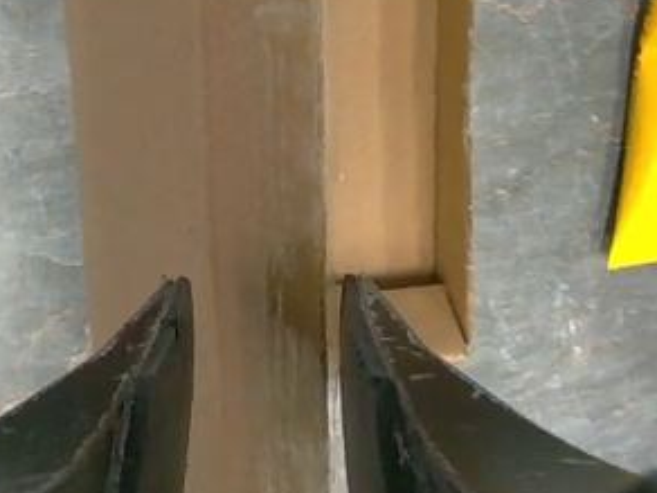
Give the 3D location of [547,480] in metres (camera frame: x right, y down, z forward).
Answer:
(0.017, 0.019, 0.073)

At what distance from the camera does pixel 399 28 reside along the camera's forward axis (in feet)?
1.05

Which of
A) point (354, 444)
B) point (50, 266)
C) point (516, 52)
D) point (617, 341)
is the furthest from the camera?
point (617, 341)

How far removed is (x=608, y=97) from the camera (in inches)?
13.85

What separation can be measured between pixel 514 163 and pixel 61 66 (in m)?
0.17

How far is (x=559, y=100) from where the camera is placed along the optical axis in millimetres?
346

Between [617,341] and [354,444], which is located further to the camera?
[617,341]

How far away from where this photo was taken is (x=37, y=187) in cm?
29.9

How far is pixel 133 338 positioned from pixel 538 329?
0.28 m

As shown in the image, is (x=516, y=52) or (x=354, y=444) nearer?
(x=354, y=444)

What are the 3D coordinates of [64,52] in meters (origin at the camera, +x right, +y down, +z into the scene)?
(-0.089, -0.065, 0.287)

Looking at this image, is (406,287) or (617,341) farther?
(617,341)

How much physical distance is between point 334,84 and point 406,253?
0.07 metres

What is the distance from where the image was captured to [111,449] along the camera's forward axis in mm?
81

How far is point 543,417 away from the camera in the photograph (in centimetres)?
38.9

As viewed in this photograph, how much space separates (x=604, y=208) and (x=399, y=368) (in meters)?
0.28

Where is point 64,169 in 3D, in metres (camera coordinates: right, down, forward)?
(-0.092, -0.027, 0.299)

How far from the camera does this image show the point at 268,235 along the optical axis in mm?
144

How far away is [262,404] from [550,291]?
239 mm

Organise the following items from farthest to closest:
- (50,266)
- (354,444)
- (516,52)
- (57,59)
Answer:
(516,52)
(50,266)
(57,59)
(354,444)

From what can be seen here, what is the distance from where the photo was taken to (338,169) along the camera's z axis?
0.33m

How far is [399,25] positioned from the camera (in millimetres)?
318

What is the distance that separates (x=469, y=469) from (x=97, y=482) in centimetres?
3.1
